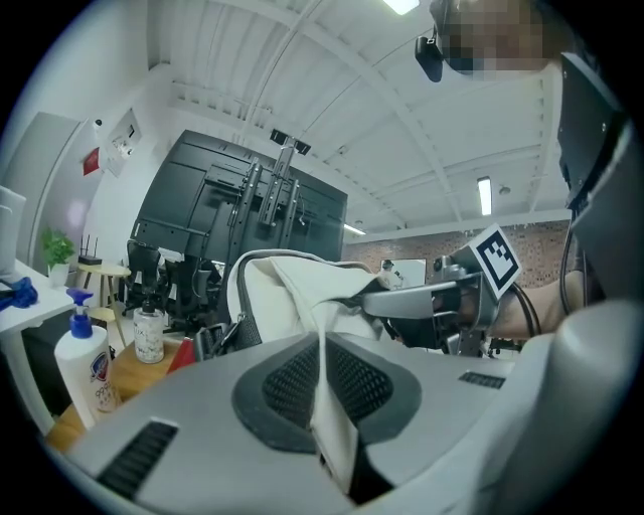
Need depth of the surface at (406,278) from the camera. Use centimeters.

~332.2 cm

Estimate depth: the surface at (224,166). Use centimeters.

~61.8 cm

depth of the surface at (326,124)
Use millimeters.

~1669 mm

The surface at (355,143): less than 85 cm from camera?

No

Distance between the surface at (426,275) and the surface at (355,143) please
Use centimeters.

~297.0 cm

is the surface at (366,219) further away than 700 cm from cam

No

